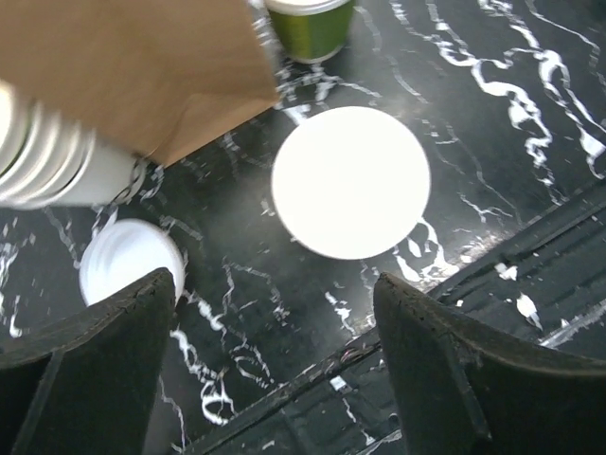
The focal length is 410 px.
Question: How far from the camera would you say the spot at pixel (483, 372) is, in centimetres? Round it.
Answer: 7 cm

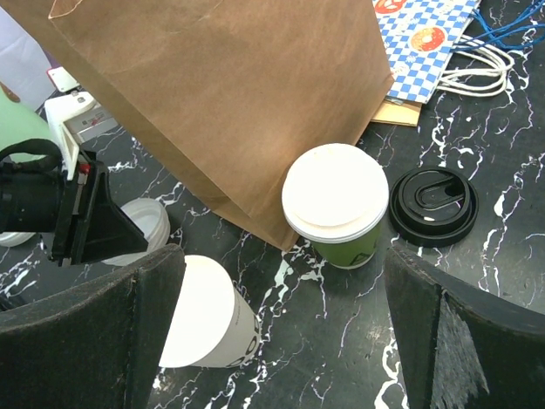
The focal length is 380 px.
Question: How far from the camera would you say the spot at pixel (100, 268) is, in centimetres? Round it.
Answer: 49 cm

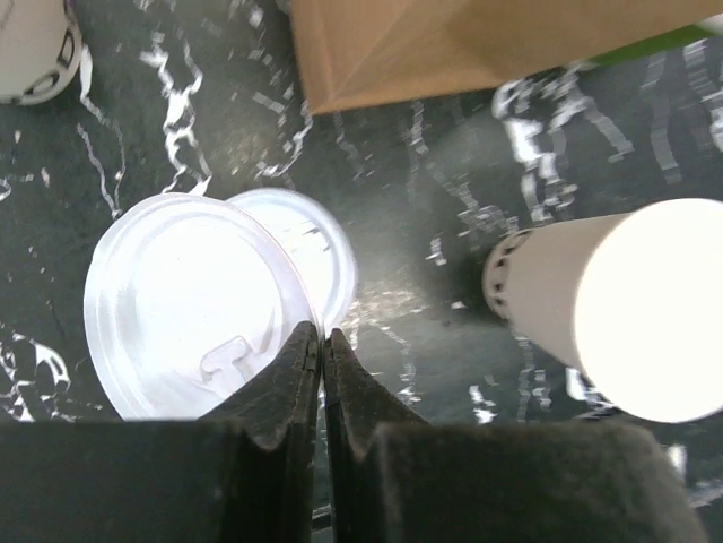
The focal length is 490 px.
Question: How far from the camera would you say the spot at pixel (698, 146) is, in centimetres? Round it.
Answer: 32 cm

